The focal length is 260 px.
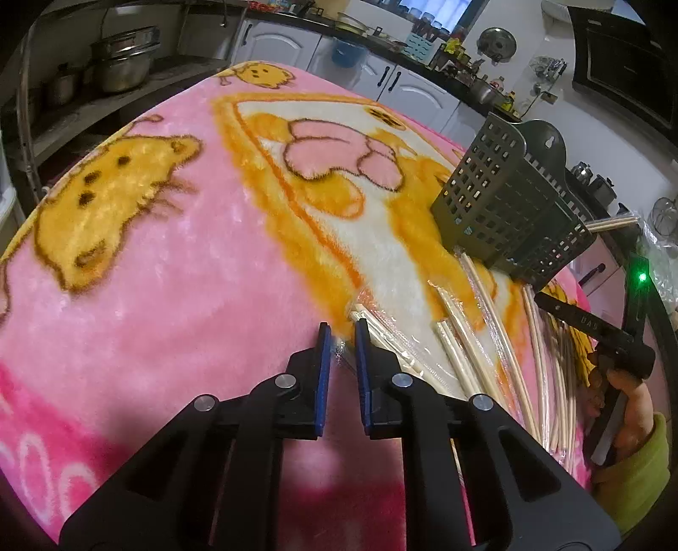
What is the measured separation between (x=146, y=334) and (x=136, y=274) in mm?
32

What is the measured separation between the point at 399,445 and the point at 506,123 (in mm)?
237

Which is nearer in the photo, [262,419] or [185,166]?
[262,419]

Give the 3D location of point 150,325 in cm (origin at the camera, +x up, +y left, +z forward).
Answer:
(-2.4, 8.1, 8.9)

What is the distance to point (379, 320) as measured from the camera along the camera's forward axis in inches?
5.54

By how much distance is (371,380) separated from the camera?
0.08 metres

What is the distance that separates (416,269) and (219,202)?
5.50 inches

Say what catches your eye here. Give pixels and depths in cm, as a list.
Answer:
- dark green slotted utensil holder [509, 212]: 18.3 cm
- pink cartoon blanket [170, 271]: 10.8 cm
- table [233, 261]: 12.6 cm

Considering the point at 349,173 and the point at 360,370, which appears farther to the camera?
the point at 349,173

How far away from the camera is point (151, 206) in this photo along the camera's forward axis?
0.12m

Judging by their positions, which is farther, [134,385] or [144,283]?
[144,283]

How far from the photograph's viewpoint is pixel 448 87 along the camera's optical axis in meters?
1.06

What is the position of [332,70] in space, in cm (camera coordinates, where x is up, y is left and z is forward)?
(101.3, 2.9, 104.4)

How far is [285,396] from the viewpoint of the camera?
2.82 inches

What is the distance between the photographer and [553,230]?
0.626 feet

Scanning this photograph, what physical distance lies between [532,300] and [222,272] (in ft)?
0.93

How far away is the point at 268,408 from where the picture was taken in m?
0.07

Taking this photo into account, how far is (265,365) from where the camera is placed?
0.10 metres
